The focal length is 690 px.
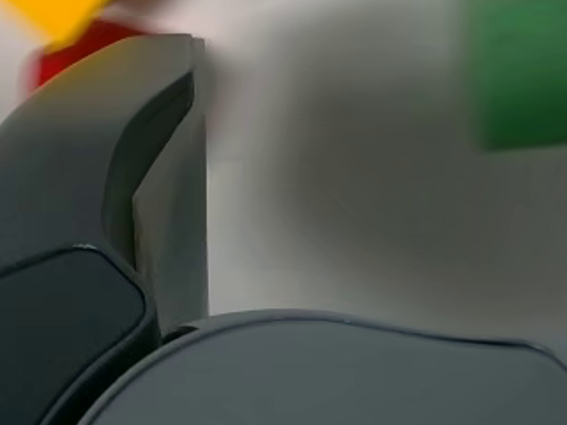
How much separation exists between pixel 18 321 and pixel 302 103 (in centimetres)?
15.4

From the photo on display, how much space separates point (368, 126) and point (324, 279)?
0.062 m

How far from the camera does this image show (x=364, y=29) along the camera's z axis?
19.7 centimetres

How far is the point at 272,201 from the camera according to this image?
0.233 metres

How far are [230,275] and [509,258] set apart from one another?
9.3 cm

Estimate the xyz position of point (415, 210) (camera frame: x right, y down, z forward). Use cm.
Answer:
(4.1, -0.1, 23.0)

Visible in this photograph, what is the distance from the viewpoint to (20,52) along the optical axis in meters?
0.209

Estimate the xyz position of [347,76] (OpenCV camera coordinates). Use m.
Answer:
(0.019, -0.040, 0.206)

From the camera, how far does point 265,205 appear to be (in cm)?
23.4

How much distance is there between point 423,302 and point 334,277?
31mm

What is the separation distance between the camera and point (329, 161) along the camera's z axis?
0.222 metres

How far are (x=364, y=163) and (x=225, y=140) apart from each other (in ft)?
0.146

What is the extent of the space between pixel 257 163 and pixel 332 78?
0.038 metres

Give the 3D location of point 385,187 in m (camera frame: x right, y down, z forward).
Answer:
(0.032, -0.008, 0.226)

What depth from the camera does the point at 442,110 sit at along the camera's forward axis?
0.209 metres

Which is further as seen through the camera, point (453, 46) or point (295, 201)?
point (295, 201)

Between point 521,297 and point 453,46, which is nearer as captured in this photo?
point 453,46

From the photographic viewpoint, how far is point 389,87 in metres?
0.207

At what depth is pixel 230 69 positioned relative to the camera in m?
0.207

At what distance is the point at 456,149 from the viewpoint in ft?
0.709
